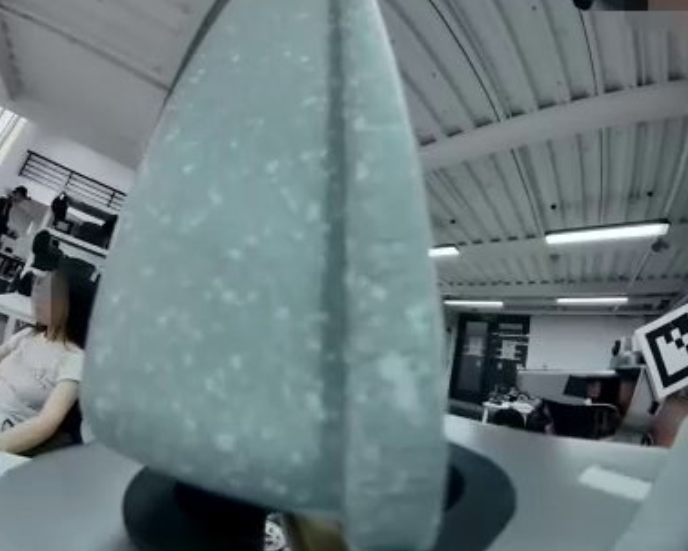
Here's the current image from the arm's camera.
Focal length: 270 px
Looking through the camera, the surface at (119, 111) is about 2.2 m away.
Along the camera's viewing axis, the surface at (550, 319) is 4.8 m out.
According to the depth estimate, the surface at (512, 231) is 3.4 m from the camera.
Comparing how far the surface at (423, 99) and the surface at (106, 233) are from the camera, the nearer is the surface at (423, 99).
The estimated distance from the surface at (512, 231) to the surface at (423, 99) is 2.4 m.
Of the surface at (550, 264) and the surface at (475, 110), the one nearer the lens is the surface at (475, 110).
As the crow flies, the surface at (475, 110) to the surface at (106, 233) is 3.7 m.
